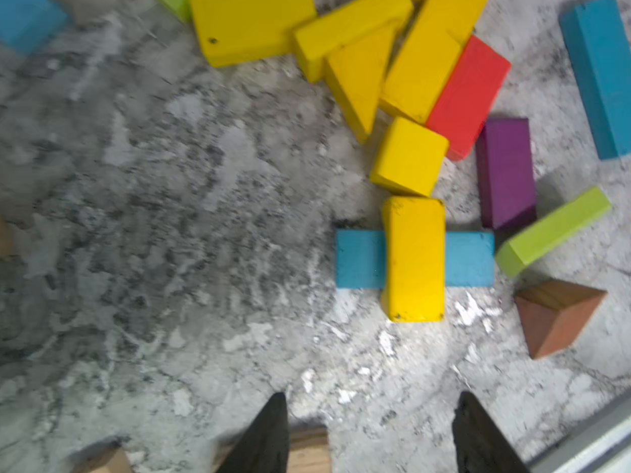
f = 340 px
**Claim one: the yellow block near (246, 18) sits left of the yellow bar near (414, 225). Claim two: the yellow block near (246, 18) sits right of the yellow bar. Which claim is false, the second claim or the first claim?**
the second claim

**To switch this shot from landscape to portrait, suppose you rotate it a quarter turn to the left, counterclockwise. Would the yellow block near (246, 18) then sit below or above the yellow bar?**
below

